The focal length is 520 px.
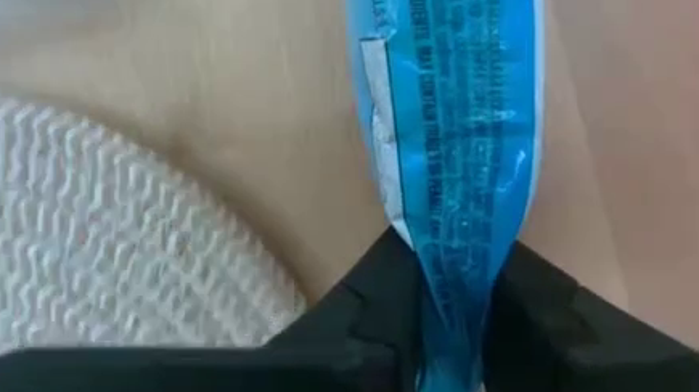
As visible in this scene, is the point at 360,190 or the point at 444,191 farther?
the point at 360,190

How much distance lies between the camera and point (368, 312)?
0.067m

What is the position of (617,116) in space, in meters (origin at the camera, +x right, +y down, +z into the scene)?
(0.066, -0.019, 0.121)

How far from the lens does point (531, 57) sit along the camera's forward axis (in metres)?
0.074

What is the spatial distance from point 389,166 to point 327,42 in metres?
0.053

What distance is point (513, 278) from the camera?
7.8 cm

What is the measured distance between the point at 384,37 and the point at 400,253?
3.4 cm

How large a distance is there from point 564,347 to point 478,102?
37mm

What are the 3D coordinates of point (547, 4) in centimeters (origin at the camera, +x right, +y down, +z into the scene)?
(4.7, -4.5, 11.7)

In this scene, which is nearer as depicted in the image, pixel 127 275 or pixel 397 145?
pixel 397 145

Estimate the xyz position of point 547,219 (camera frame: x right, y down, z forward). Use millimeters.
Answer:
(50, 6, 128)

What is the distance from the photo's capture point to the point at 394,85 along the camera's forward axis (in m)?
0.080

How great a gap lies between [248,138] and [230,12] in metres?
0.031

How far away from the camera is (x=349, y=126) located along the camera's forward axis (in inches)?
5.03

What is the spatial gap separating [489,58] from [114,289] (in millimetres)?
106

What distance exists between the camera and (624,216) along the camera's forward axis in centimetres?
12.6

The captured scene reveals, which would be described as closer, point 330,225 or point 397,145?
point 397,145

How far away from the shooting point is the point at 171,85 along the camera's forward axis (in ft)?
0.424

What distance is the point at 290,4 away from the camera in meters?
0.123

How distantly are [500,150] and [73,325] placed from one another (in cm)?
11.4

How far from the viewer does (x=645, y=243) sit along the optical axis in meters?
0.127
